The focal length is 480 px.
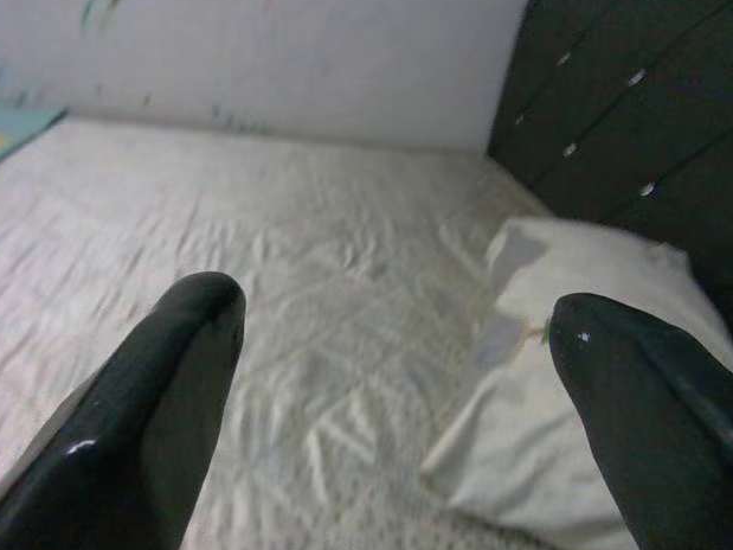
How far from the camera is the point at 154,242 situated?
819 millimetres

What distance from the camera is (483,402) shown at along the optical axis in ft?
1.536

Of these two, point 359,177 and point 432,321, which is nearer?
point 432,321

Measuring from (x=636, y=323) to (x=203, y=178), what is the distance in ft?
3.593

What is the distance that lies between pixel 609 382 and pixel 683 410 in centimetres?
1.8

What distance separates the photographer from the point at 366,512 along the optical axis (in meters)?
0.463

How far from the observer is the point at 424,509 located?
1.561 feet

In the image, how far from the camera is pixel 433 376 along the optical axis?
0.642 meters

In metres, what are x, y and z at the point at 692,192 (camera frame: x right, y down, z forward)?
(0.551, -0.139, 0.814)

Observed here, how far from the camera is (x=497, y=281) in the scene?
0.685 m

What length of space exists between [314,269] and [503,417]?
0.447 m

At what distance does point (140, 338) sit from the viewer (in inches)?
2.89

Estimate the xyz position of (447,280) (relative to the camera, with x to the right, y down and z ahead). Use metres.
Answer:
(0.144, 0.010, 0.861)

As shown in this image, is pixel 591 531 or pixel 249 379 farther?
pixel 249 379

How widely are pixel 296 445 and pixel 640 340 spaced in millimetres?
487

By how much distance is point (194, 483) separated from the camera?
0.079m
